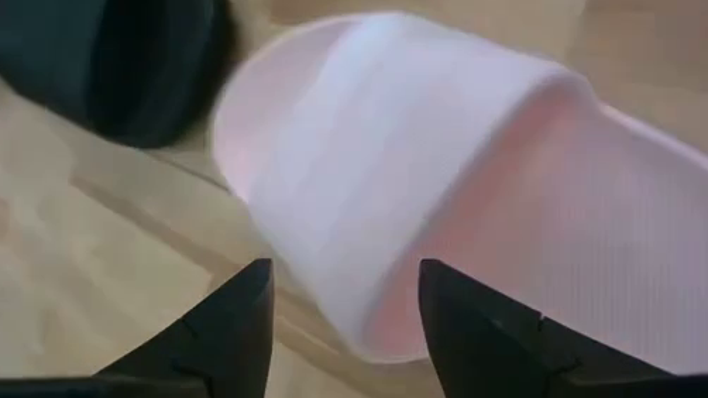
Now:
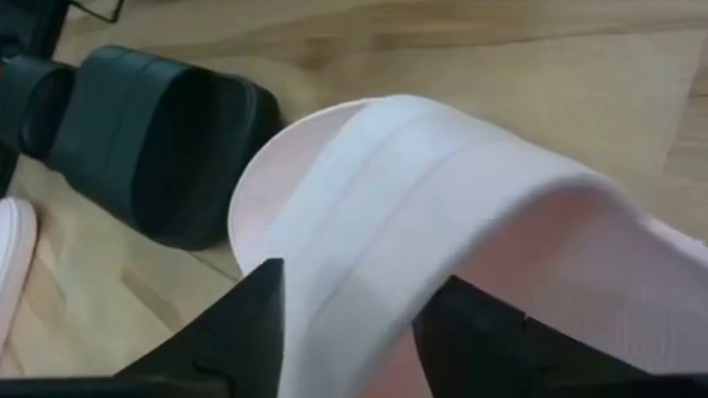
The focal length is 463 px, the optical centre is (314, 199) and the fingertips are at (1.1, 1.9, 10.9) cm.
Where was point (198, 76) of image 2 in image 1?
out of view
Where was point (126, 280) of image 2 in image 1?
[77, 182]
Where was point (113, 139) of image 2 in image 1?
[56, 37]
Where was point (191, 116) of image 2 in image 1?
[139, 14]
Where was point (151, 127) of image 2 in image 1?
[99, 25]
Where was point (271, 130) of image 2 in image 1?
[226, 30]
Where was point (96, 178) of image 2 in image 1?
[42, 79]
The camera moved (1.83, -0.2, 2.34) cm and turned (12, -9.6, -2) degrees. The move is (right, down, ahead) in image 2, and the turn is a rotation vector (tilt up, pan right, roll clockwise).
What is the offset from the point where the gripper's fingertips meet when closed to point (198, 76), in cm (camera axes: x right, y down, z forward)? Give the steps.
Match in image 1: out of view, so can't triangulate
Depth: about 23.7 cm
Right of the camera = (x - centre x) * depth / focal length = (198 - 314) * 23.7 / 463 = -5.9 cm
Down from the camera = (y - centre y) * depth / focal length = (76 - 199) * 23.7 / 463 = -6.3 cm
Offset = (right, down, depth) - fingertips = (-5.9, -6.3, 23.7) - (1.1, 1.9, 10.9) = (-7.0, -8.2, 12.8) cm
Is that point where the fingertips would close? no
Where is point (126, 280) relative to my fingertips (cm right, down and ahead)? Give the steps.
Match in image 1: (77, 182)
Lens distortion: small
Without the rotation = (77, 182) rotated by (-12, 9.6, 2) degrees = (165, 271)
Shift in x = 165 - 126 = 39 px
Pixels from centre = 165 - 314 = -149 px
Depth = (focal length * move right - pixels from centre * move ahead) / shift = (463 * 1.83 - (-149) * 2.34) / 39 = (847.29 - (-348.66)) / 39 = 1195.95 / 39 = 30.7 cm
Right of the camera = (x - centre x) * depth / focal length = (126 - 314) * 30.7 / 463 = -12.5 cm
Down from the camera = (y - centre y) * depth / focal length = (280 - 199) * 30.7 / 463 = 5.4 cm
Offset = (right, down, depth) - fingertips = (-12.5, 5.4, 30.7) - (1.1, 1.9, 10.9) = (-13.6, 3.5, 19.8) cm
Is that point where the fingertips would close? no
